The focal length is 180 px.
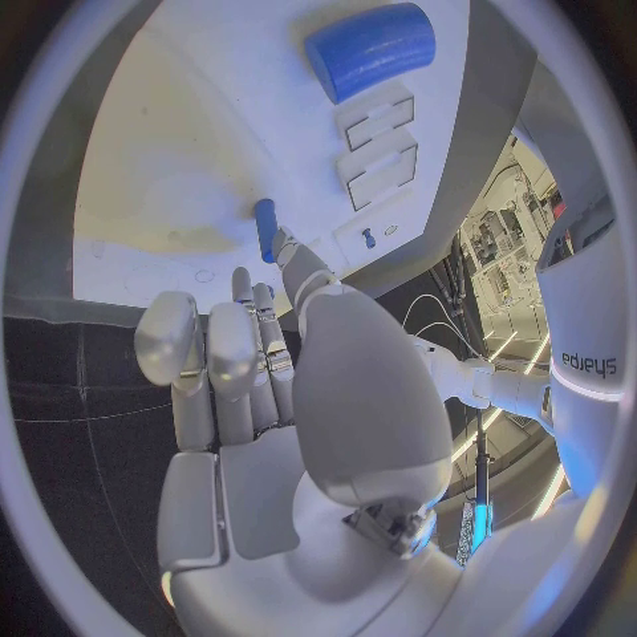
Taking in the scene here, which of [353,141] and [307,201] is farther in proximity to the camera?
[307,201]

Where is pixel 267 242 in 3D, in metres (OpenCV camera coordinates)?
(-0.031, -0.042, 0.116)

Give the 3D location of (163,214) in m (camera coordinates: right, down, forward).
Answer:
(-0.110, -0.061, 0.096)

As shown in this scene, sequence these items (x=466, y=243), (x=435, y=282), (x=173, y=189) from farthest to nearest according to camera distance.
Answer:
(x=466, y=243) → (x=435, y=282) → (x=173, y=189)

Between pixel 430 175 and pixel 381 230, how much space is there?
9.2 cm

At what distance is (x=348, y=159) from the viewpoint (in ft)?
0.377

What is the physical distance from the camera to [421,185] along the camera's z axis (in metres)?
0.173

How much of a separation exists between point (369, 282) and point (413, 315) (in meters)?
0.348

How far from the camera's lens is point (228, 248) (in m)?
0.163

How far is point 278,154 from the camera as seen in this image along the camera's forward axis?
0.103 metres

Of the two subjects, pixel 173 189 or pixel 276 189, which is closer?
pixel 173 189

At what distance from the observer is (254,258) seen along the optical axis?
0.194 meters

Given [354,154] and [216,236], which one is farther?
[216,236]

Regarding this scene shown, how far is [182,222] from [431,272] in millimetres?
819

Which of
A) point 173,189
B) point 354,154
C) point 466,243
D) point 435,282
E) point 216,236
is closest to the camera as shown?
point 173,189

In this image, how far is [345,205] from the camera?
0.560 feet

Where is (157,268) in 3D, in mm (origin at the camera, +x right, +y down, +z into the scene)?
(-154, -39, 135)

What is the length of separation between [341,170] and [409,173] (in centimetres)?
6.6

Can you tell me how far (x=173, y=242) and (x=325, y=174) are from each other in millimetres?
139

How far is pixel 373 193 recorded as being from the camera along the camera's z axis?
14.2 cm

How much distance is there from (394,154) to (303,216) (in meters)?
0.097

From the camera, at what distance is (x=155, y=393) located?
17.99 inches

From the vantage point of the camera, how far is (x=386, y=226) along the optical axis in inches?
9.02
